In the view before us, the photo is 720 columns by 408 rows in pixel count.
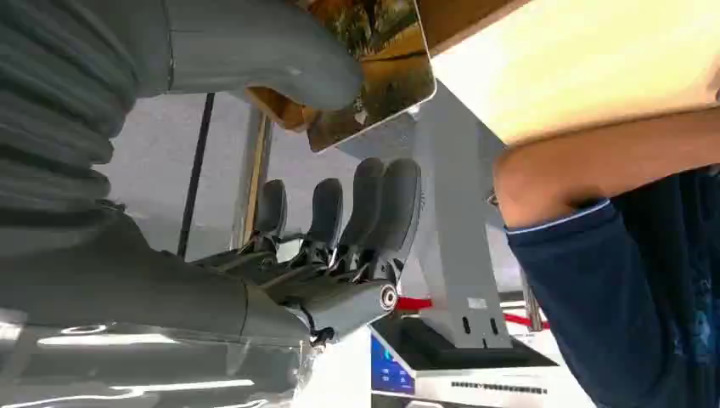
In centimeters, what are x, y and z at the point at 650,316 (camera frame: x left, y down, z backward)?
(-32.3, 12.3, -40.5)

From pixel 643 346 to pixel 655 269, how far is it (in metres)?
0.10

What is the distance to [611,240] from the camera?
400 mm

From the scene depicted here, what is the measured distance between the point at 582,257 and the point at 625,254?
4.5 cm

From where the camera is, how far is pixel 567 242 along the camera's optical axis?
0.41 meters

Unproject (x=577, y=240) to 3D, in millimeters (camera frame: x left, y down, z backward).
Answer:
(-242, 37, -407)

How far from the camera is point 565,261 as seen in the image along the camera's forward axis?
41.5 centimetres

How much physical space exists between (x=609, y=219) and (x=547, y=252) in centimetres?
7.3

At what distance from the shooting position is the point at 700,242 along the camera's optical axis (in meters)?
0.45

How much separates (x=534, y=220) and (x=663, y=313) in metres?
0.18

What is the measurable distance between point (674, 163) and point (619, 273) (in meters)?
0.13

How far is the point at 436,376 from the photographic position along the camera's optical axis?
1.02 meters

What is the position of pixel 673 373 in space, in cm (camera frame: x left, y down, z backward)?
(-34.4, 18.3, -39.9)

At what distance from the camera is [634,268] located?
1.326 feet

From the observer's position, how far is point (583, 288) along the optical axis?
0.41 m

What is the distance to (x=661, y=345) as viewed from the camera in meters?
0.41

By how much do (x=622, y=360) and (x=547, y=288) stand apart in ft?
0.35

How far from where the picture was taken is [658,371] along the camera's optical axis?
0.40m
